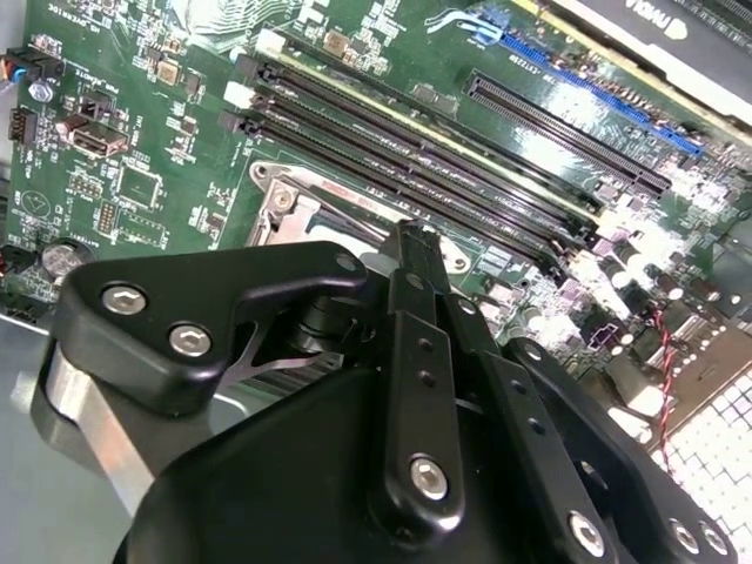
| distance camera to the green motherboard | 18.4 centimeters |
